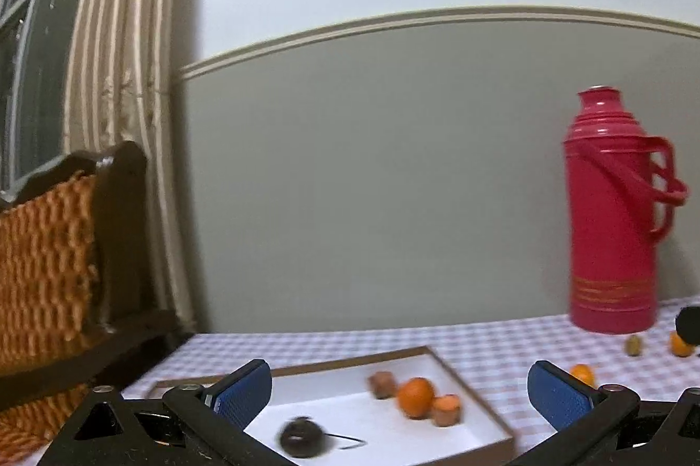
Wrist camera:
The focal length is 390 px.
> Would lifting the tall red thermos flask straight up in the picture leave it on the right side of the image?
yes
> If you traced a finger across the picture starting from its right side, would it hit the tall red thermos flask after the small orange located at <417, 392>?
no
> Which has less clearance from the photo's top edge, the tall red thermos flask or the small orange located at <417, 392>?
the tall red thermos flask
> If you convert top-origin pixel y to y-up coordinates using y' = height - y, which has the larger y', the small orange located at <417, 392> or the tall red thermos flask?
the tall red thermos flask
